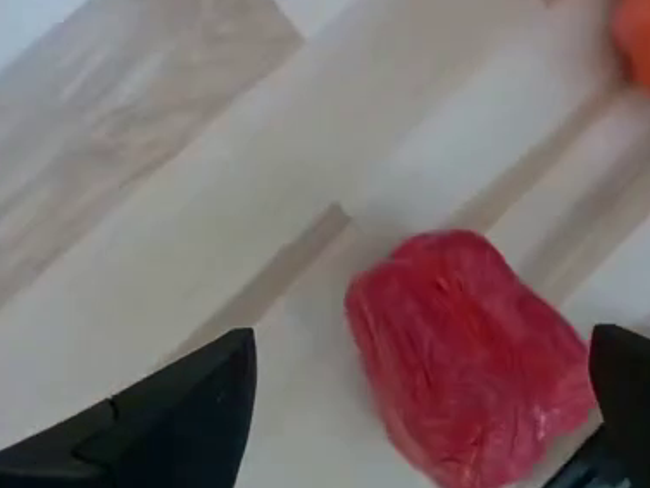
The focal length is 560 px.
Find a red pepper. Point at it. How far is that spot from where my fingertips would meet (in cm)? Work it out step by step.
Where the fingertips would meet: at (424, 353), depth ~ 11.0 cm
Red pepper: at (468, 359), depth ~ 15.0 cm
Forward = object depth - fingertip depth = 15.0 - 11.0 = 4.0 cm
Right of the fingertips ~ 1.5 cm
Down from the fingertips ~ 0.9 cm
Total distance = sqrt(forward**2 + right**2 + down**2) = sqrt(4.0**2 + 1.5**2 + 0.9**2) = 4.4 cm
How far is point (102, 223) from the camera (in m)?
0.16
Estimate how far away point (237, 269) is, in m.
0.18
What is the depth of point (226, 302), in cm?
17.8
